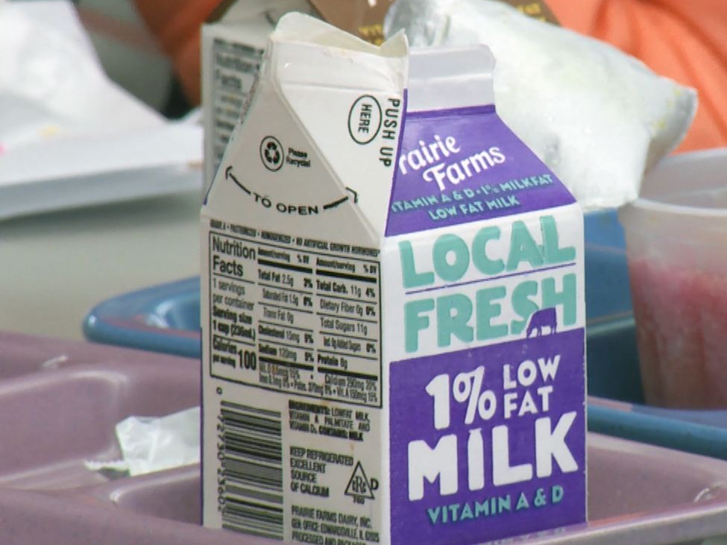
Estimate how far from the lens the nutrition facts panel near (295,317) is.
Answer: Somewhere near 0.36 m.
